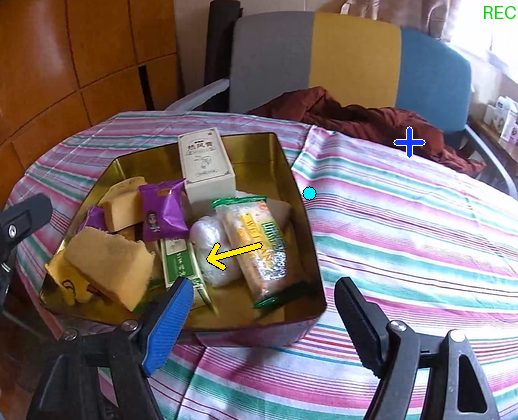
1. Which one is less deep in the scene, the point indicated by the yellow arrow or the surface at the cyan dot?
Going with the point indicated by the yellow arrow.
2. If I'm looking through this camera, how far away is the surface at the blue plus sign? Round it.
I'd estimate 44 centimeters.
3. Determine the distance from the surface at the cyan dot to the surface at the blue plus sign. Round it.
Estimated: 35 centimeters.
